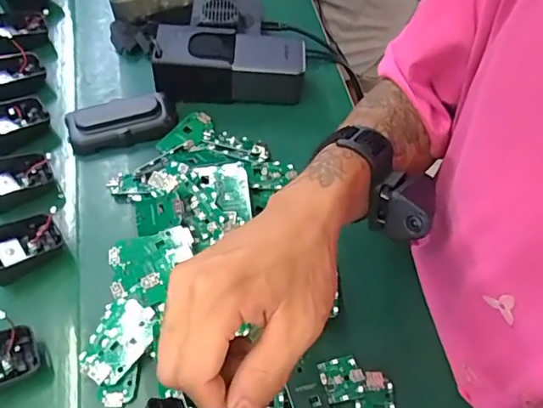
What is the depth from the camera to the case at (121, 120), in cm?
51.4
